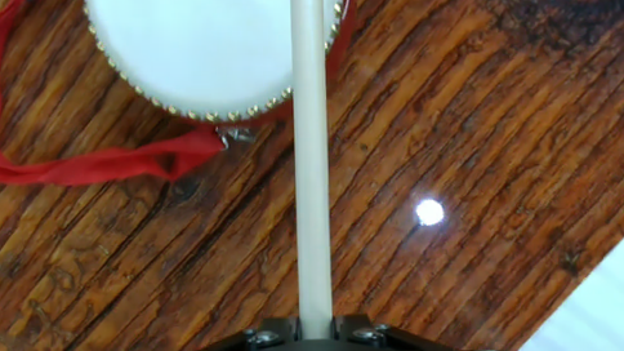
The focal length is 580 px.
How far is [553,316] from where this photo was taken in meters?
0.51

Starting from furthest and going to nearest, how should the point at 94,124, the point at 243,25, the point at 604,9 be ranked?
the point at 94,124 → the point at 604,9 → the point at 243,25

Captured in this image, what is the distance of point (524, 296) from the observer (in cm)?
50.7

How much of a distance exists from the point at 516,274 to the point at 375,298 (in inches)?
4.85

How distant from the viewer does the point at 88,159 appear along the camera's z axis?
485mm

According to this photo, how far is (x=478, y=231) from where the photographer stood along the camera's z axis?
19.59 inches

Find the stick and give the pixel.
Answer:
(311,130)

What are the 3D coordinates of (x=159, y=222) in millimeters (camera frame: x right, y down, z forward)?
(-133, 41, 511)

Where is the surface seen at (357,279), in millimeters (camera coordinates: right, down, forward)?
(40, 91, 512)

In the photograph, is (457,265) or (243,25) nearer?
(243,25)

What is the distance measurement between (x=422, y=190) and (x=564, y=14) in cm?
17.8

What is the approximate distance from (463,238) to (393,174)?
82 mm

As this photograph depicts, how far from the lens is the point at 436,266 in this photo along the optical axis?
1.659ft

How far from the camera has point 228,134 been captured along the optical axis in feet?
1.61

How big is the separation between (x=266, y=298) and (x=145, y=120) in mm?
187

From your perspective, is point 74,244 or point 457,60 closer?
point 457,60

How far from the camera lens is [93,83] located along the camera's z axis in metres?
0.49

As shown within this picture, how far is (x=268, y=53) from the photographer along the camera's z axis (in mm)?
364
